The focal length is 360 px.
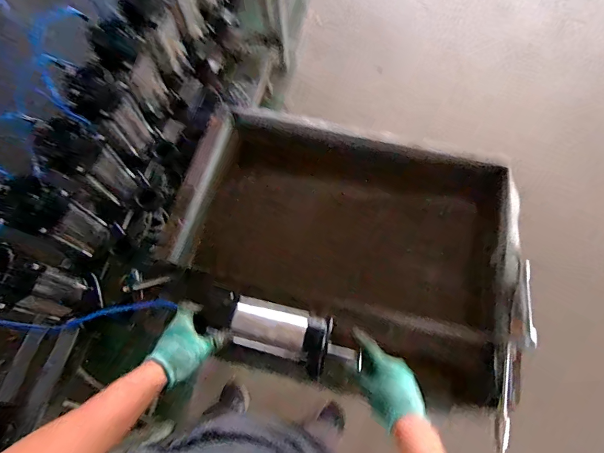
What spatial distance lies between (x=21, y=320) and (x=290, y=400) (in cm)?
87.1

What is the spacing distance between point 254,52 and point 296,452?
71.83 inches

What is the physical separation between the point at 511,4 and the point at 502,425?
231.2cm

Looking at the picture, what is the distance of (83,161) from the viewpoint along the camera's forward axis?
70.5 cm

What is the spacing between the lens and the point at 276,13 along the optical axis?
1738mm

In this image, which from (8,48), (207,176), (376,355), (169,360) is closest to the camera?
(169,360)

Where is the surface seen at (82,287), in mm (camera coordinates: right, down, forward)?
(-440, 122, 725)

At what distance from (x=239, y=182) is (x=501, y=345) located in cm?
75.3

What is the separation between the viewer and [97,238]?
0.779m

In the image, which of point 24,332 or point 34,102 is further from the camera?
point 34,102

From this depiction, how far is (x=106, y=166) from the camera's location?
736mm

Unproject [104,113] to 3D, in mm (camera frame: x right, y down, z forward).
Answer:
(-391, -224, 718)

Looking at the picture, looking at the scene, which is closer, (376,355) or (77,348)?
(376,355)

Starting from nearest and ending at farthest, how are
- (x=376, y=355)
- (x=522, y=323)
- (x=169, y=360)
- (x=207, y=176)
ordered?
(x=169, y=360), (x=376, y=355), (x=522, y=323), (x=207, y=176)

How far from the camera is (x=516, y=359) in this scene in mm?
673

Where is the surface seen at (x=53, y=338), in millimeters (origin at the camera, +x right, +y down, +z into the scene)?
(-493, 221, 718)

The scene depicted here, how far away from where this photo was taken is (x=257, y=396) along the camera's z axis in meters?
1.276

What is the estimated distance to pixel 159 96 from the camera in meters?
0.875

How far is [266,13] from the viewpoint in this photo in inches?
68.25

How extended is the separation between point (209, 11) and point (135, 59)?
34.4cm

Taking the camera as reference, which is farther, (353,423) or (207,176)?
(353,423)

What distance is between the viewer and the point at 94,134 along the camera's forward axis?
0.691 m

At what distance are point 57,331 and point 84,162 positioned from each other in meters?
0.340
